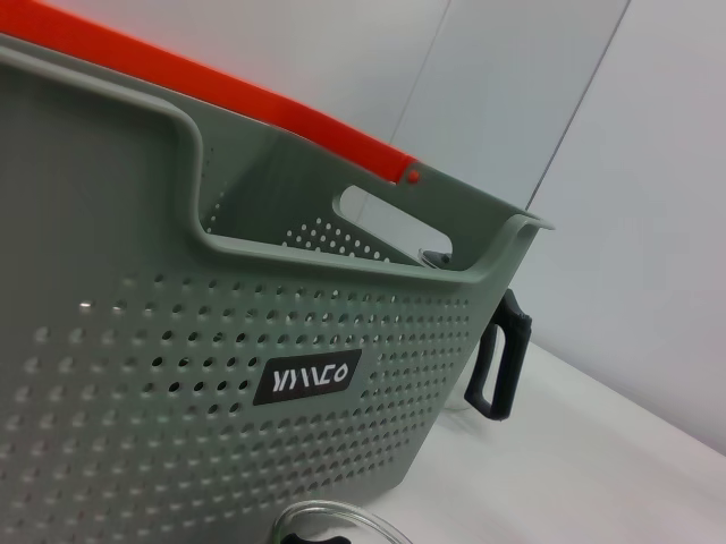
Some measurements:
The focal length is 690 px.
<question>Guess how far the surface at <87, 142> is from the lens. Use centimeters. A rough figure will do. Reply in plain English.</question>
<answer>The surface at <87, 142> appears at a camera distance of 18 cm.</answer>
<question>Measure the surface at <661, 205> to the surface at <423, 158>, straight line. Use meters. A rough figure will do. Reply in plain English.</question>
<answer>The 3D distance between the surface at <661, 205> and the surface at <423, 158> comes to 0.36 m.</answer>
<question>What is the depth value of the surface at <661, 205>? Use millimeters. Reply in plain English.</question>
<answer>Seen from the camera, the surface at <661, 205> lies at a depth of 889 mm.</answer>
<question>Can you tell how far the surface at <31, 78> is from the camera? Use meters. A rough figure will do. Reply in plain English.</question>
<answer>The surface at <31, 78> is at a depth of 0.16 m.</answer>
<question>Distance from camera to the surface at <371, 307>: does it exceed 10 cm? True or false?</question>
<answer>true</answer>
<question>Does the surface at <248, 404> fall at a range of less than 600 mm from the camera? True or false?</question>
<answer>true</answer>
